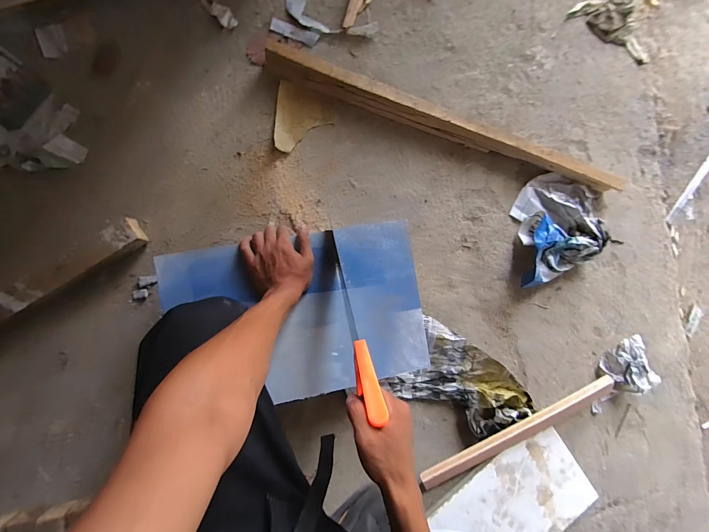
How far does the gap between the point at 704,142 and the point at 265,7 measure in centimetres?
111.8

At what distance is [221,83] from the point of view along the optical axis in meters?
0.56

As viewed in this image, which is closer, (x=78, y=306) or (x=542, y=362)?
(x=78, y=306)

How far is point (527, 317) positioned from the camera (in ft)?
2.24

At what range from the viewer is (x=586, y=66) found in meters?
0.68

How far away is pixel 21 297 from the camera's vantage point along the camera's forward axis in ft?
1.58

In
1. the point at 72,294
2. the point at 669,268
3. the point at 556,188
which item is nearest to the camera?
the point at 72,294

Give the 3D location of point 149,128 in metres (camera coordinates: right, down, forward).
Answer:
(-0.376, -0.252, 0.546)

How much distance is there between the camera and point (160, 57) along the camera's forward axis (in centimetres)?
54.9

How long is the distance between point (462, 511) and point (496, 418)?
209 millimetres

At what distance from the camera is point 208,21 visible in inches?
21.95

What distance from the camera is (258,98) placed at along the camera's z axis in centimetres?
57.3

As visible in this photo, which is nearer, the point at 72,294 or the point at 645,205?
the point at 72,294

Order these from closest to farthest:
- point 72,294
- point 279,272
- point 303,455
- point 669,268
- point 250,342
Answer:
point 250,342
point 279,272
point 72,294
point 303,455
point 669,268

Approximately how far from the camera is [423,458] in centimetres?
64.6

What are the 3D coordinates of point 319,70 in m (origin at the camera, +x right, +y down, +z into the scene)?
(-0.066, -0.363, 0.553)

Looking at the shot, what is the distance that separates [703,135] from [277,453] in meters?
1.23

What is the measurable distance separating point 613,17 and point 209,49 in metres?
0.86

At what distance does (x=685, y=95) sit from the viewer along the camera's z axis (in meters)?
0.76

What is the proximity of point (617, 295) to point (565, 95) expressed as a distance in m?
0.49

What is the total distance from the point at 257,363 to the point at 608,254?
2.653ft

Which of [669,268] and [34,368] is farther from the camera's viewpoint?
[669,268]

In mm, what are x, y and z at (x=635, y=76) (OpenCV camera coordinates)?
(659, -444, 698)
